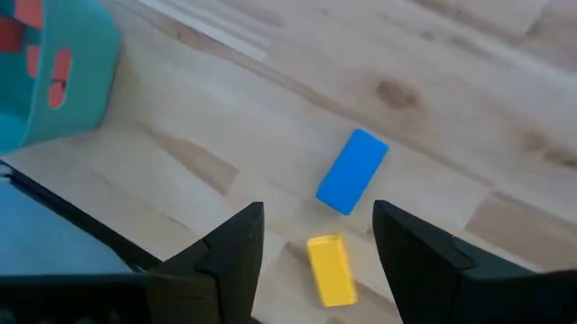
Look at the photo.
### Which of the image's two halves, right or left, should you print if you want the part of the green tray at 54,81 in the print?
left

### Would pulling the green tray at 54,81 to the left bring it closer to the centre of the photo?
no

